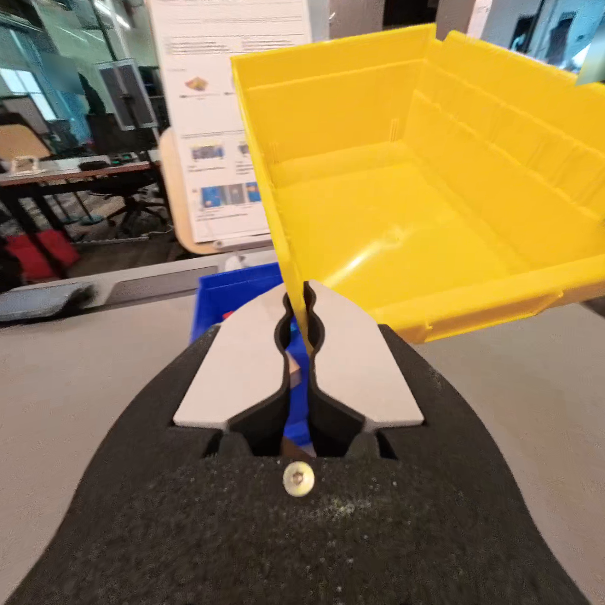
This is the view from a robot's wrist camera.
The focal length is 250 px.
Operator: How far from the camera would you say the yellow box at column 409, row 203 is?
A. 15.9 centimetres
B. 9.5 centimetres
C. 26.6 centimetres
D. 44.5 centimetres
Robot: C
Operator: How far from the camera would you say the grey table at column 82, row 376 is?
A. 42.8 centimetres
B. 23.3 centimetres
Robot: A
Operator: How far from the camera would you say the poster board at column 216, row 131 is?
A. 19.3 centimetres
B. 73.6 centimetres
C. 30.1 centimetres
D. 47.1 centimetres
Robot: D
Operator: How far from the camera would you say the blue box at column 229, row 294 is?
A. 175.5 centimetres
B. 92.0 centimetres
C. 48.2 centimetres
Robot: C
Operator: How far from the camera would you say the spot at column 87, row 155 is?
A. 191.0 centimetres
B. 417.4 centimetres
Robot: B
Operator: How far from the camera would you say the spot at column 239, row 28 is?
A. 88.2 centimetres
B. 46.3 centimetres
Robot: B
